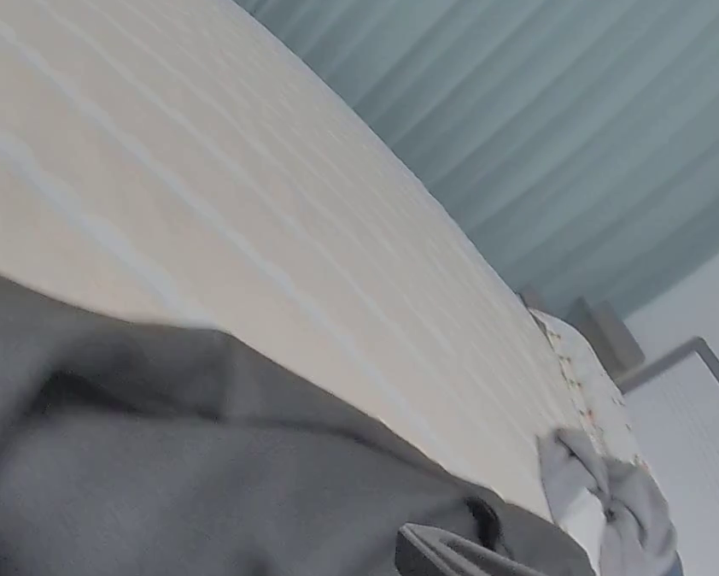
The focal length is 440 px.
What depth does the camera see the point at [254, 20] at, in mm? Depth: 947 millimetres.
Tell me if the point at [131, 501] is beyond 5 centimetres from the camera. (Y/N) Y
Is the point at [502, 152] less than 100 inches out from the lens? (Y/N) Y
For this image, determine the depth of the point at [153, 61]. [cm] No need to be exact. Close to 31 centimetres.
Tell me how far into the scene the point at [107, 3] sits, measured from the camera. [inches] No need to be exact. About 13 inches.
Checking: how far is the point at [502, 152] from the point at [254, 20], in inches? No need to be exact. I'd say 35 inches.
